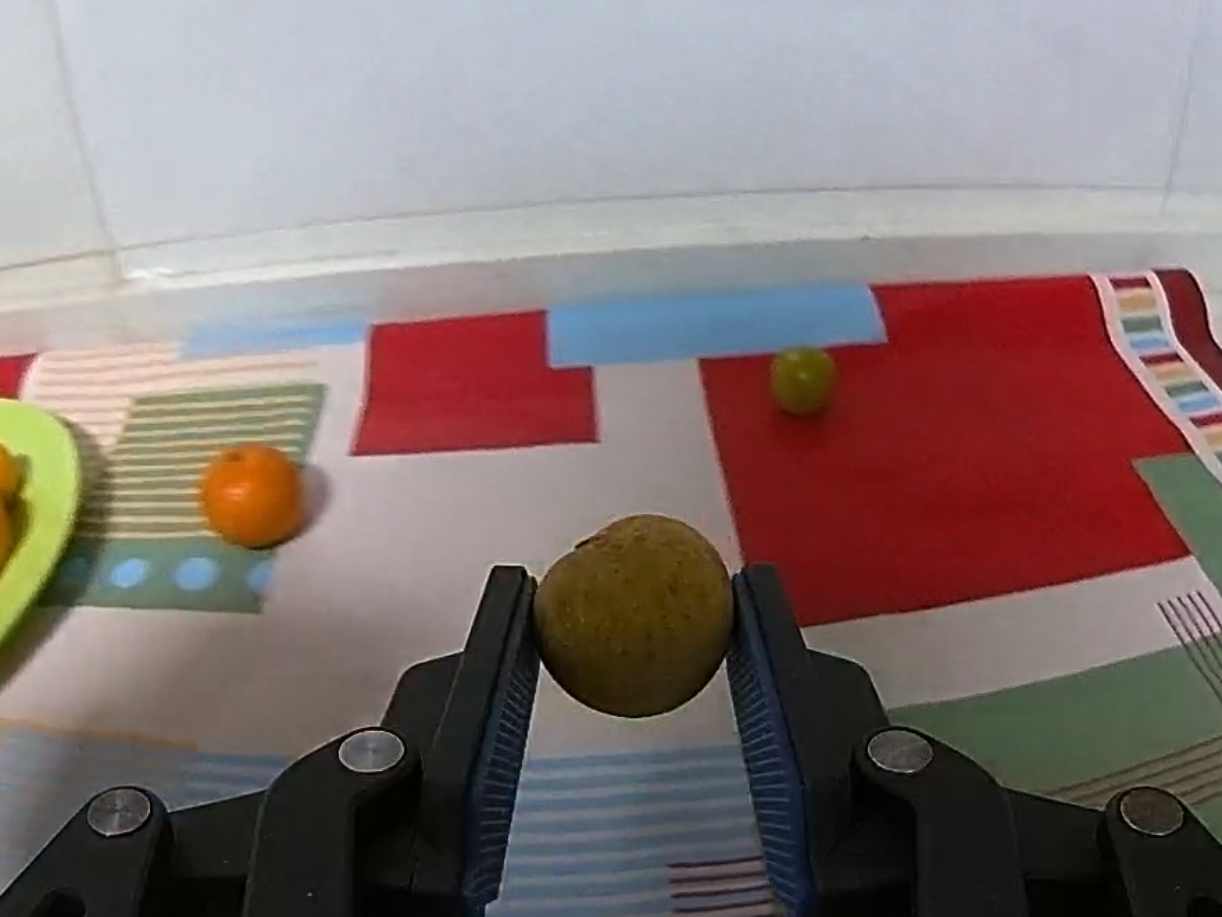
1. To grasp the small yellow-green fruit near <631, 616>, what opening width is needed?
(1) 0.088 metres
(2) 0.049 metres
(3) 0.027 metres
3
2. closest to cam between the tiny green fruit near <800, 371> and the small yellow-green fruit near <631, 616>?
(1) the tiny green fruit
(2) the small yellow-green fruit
2
